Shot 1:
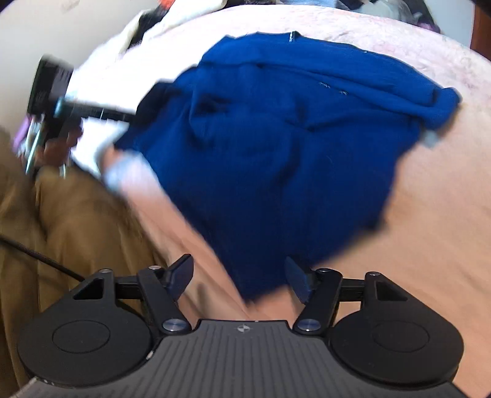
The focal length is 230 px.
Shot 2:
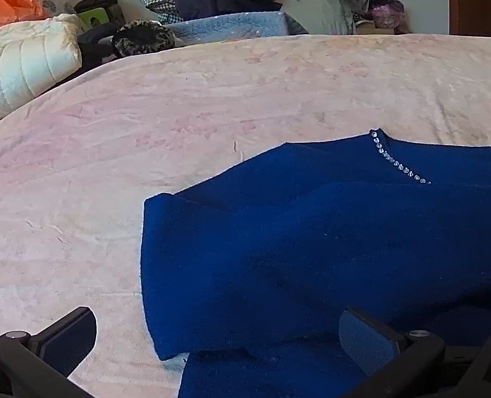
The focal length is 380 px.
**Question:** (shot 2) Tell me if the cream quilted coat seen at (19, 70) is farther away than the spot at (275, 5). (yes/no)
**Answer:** No

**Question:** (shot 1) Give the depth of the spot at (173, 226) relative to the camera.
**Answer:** About 207 mm

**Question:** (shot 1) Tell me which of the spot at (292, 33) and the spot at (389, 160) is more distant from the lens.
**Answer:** The spot at (292, 33)

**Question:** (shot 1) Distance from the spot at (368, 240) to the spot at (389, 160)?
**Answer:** About 88 mm

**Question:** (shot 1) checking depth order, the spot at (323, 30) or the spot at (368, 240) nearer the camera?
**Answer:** The spot at (368, 240)

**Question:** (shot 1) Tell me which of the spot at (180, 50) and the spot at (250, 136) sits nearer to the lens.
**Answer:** The spot at (250, 136)

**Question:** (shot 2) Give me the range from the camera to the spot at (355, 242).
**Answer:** About 235 mm

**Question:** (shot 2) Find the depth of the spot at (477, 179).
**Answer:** About 288 mm

